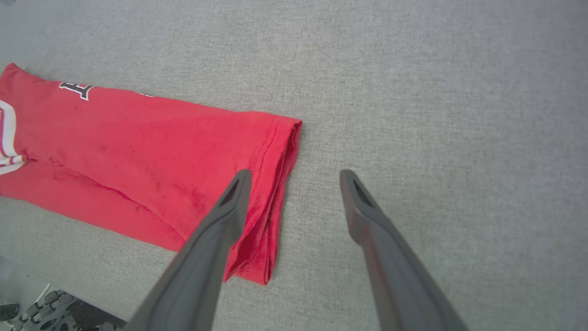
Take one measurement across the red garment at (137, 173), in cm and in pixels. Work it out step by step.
Actual size ≈ 13.1 cm
Edge pixels: (125, 235), (152, 97)
Size in the image = √((152 − 125)² + (235 − 97)²) = 141 px
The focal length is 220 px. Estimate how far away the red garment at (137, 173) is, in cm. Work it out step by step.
Distance = focal length × actual size / size in the image = 220 × 13.1 / 141 = 20.4 cm
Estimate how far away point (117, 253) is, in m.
0.20
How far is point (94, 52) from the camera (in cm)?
27.3
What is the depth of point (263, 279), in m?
0.16
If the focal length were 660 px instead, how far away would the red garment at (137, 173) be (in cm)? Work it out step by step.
Distance = focal length × actual size / size in the image = 660 × 13.1 / 141 = 61.3 cm
